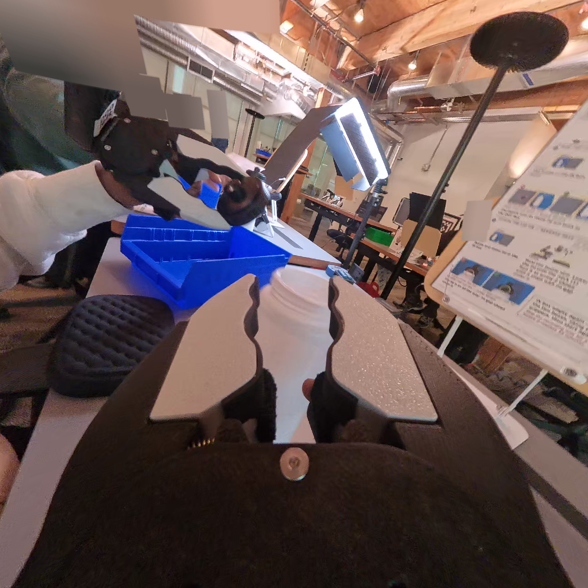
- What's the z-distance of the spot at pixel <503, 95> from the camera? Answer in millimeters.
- 3847 mm.
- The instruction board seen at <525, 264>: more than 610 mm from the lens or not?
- No.
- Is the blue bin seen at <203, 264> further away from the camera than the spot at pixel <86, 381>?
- Yes.
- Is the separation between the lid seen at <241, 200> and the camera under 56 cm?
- Yes.
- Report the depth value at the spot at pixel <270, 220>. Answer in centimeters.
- 125.8 cm.
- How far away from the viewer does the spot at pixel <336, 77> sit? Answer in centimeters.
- 469.3 cm.
